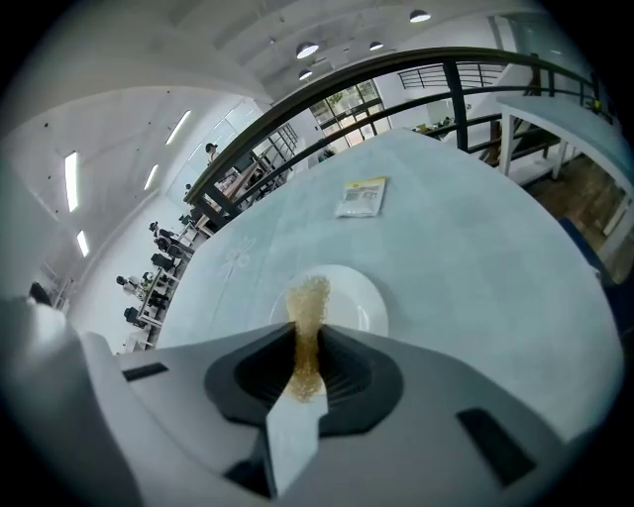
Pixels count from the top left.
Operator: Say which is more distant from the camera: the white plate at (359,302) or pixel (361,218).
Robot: My answer is pixel (361,218).
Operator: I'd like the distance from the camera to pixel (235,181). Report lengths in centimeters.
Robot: Roughly 189.4cm from the viewpoint.
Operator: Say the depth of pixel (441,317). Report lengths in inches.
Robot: About 4.4in from the camera.
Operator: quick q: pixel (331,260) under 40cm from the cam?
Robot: Yes
